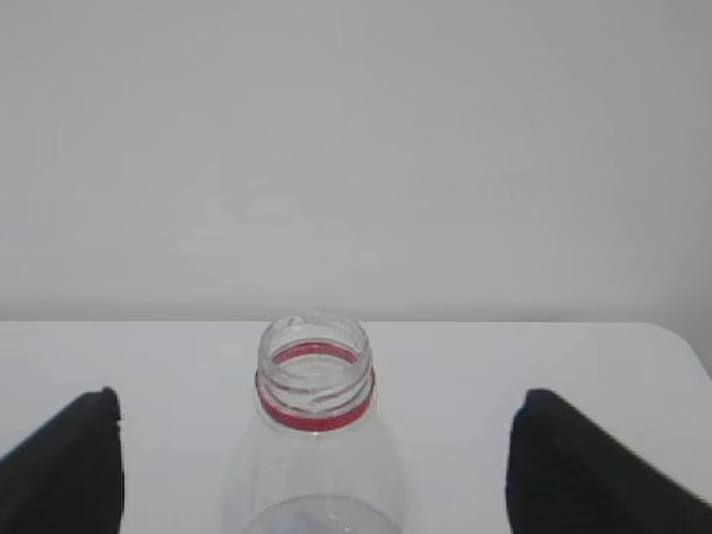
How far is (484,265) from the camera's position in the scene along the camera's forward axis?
0.534 meters

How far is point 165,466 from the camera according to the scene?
1.394 feet

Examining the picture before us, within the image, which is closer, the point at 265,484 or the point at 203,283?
the point at 265,484

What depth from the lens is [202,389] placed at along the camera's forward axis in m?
0.478

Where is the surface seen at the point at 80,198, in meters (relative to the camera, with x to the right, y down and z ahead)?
(-0.190, -0.047, 0.494)

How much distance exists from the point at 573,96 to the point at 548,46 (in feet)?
0.124

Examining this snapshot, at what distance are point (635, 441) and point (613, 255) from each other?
139mm

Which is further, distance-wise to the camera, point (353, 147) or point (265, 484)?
point (353, 147)

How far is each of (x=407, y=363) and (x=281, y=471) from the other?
323 millimetres

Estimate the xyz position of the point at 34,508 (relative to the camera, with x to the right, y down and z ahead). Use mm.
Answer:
(-37, 28, 83)

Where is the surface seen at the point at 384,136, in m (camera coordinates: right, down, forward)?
(0.018, -0.084, 0.472)

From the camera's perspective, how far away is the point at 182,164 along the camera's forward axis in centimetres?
48.0

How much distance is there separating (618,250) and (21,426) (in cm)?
41.8

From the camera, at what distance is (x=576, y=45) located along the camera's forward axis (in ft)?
1.440

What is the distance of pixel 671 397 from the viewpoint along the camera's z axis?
48.5 cm

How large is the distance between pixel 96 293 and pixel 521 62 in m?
0.343

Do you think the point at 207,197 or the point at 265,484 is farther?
the point at 207,197

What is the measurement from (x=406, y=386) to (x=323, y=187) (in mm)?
145

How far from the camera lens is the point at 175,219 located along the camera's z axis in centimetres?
50.6

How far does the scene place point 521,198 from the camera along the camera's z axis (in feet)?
1.646

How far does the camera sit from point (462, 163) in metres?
0.484
